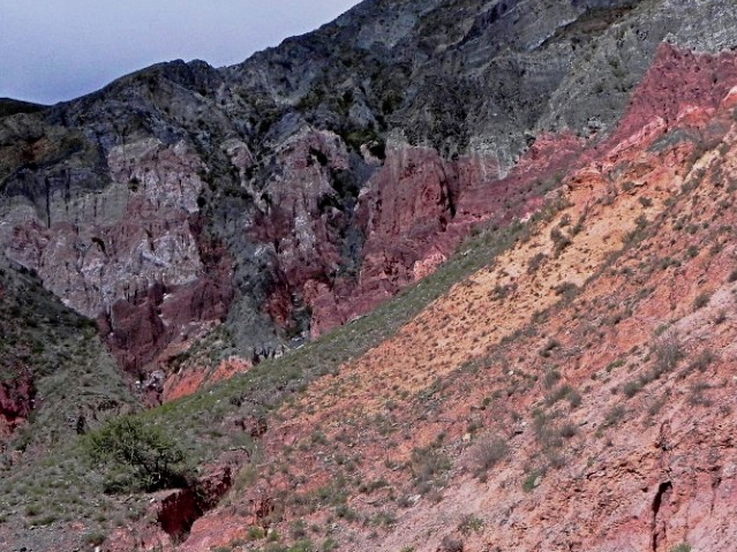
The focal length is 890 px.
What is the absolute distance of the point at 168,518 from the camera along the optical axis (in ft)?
70.9

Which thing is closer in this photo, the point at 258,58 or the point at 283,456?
the point at 283,456

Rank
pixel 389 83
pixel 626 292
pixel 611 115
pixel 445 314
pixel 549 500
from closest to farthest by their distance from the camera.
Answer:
pixel 549 500 < pixel 626 292 < pixel 445 314 < pixel 611 115 < pixel 389 83

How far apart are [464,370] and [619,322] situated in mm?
5393

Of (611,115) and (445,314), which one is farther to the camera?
(611,115)

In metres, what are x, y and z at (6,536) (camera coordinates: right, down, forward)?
(-8.95, 6.43, 21.00)

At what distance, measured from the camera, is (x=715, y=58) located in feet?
120

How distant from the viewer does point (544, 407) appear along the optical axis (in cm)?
1762

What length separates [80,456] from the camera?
1081 inches

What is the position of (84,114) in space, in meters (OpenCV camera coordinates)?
(-23.09, -13.14, 71.70)

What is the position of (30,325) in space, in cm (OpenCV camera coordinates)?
(-2103, 305, 5381)

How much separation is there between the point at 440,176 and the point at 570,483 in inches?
1614

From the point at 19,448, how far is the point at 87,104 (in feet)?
125

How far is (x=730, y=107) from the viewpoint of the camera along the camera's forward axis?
30912 mm

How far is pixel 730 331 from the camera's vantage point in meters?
15.0

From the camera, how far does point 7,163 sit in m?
68.4

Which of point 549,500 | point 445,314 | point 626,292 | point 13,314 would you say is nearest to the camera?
point 549,500

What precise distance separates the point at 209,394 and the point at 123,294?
23017 mm

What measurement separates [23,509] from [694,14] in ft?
126

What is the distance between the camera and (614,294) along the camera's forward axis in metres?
22.4

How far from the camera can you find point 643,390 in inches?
594

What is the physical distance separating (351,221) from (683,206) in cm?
3633

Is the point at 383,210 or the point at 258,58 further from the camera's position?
the point at 258,58
